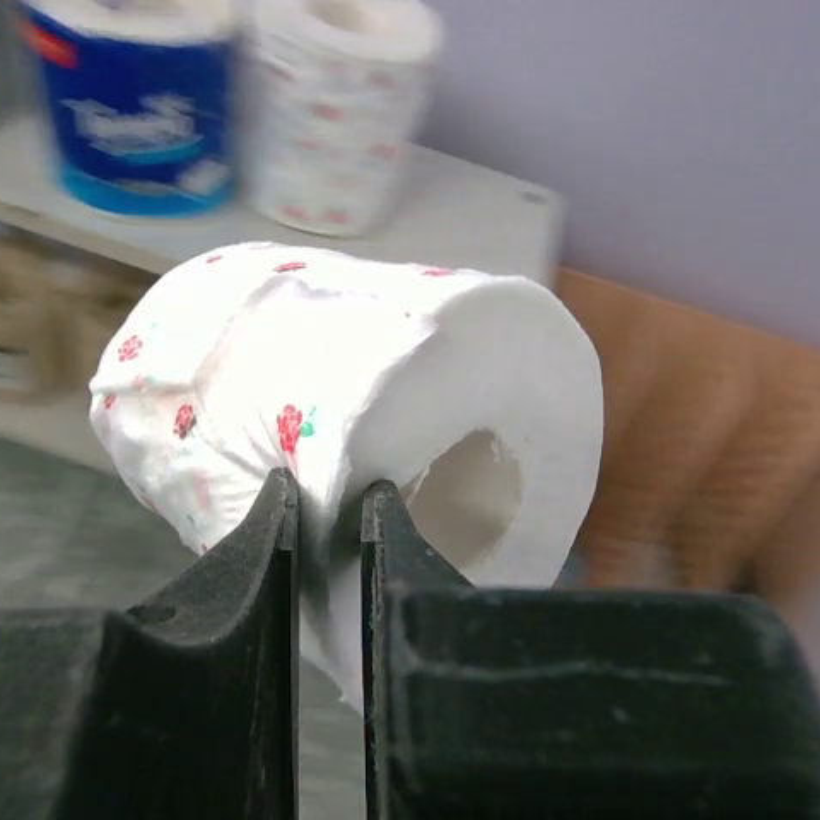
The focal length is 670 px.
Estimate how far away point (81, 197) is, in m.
0.389
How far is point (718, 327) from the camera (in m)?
0.570
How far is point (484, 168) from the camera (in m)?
0.501
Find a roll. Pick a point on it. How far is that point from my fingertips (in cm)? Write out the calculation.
Where the fingertips would meet: at (355, 481), depth ≈ 14.9 cm
Roll: at (340, 69), depth ≈ 34.7 cm
Forward = object depth - fingertip depth = 34.7 - 14.9 = 19.8 cm
Right of the fingertips ≈ -1.2 cm
Down from the fingertips ≈ -19.1 cm
Straight-line distance = √(forward² + right² + down²) = √(19.8² + (-1.2)² + (-19.1)²) = 27.5 cm
